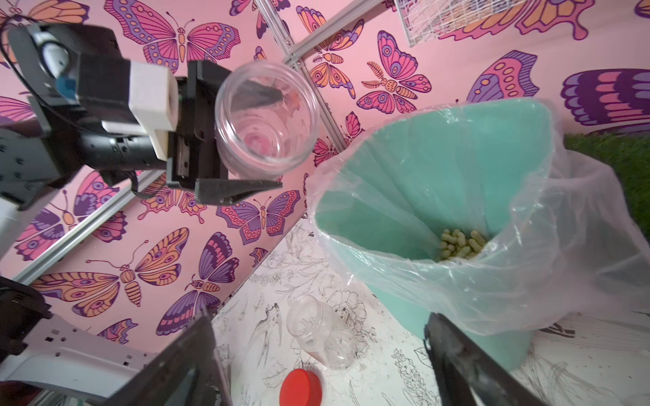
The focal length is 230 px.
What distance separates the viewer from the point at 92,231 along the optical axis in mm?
572

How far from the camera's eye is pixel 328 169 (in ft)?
1.095

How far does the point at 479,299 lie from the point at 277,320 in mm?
501

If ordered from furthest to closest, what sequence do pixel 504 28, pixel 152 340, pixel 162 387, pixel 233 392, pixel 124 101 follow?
pixel 152 340 > pixel 233 392 > pixel 504 28 > pixel 124 101 > pixel 162 387

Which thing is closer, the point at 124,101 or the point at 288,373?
the point at 124,101

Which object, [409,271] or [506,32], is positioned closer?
[409,271]

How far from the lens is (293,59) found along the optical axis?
748mm

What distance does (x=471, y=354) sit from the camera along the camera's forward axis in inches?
2.78

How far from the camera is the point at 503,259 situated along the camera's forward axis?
14.2 centimetres

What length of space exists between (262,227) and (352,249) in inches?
25.50

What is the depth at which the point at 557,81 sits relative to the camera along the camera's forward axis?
38.4 centimetres

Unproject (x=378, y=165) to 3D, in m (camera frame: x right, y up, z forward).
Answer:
(0.091, 0.048, 0.352)

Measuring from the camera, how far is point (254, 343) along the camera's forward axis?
543 millimetres

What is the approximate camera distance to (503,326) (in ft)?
0.526

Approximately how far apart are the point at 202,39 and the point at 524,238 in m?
0.799

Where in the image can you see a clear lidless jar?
(267,120)

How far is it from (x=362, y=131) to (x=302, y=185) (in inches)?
11.27

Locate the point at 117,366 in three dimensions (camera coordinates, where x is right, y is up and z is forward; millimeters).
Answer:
(-315, -245, 357)
